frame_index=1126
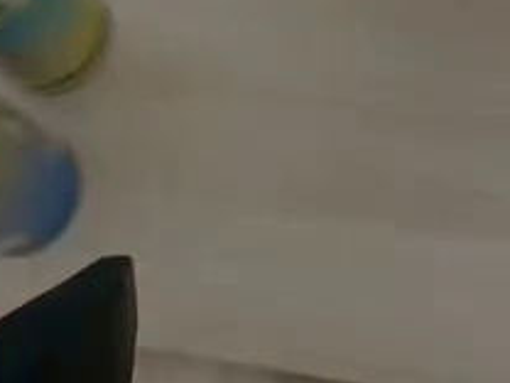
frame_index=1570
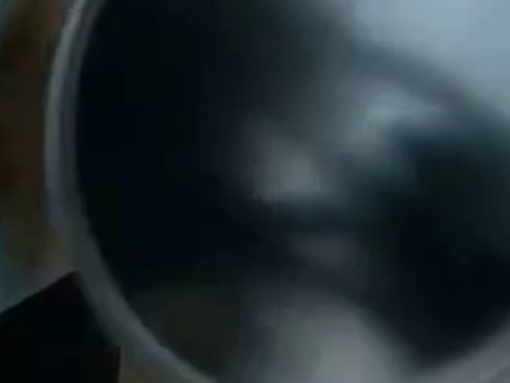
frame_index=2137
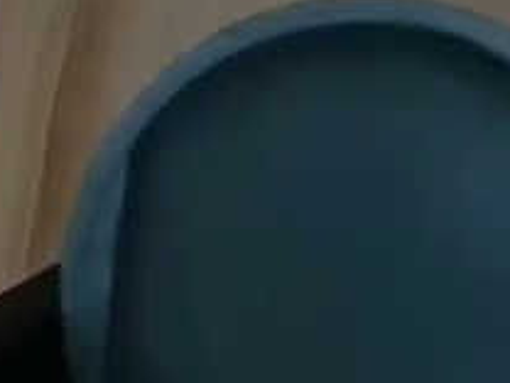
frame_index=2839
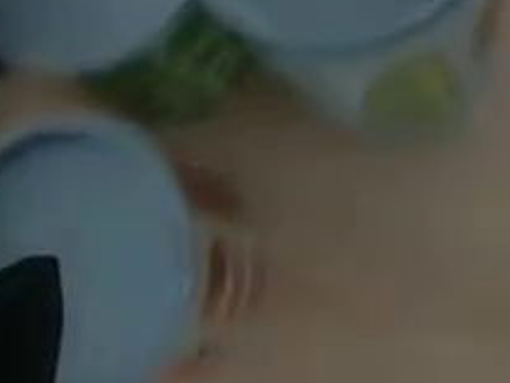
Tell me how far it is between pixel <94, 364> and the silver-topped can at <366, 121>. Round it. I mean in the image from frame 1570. Approx. 0.04 meters
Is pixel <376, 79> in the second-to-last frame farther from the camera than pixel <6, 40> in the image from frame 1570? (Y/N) N
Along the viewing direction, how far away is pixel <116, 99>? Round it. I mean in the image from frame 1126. Approx. 0.42 meters
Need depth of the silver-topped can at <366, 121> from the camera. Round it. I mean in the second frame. Approx. 0.08 meters
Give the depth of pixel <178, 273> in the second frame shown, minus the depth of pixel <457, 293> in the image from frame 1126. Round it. -0.27 meters
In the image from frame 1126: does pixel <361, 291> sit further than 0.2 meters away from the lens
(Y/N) Y
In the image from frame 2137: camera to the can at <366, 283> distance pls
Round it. Approx. 0.09 meters
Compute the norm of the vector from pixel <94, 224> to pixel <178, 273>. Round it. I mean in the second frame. Approx. 0.01 meters
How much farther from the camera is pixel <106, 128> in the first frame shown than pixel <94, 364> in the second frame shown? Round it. 0.32 meters
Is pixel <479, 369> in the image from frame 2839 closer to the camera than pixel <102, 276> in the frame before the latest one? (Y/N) N
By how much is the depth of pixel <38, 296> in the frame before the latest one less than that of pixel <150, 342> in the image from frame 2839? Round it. 0.07 meters
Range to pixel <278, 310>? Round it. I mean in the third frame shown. Approx. 0.09 meters
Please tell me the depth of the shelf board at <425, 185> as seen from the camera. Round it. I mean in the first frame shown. Approx. 0.37 meters
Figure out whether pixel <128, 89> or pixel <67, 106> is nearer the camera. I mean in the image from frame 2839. Pixel <128, 89>
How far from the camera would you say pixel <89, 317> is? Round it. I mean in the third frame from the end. Approx. 0.09 meters
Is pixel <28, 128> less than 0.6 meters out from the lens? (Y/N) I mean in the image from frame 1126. Y
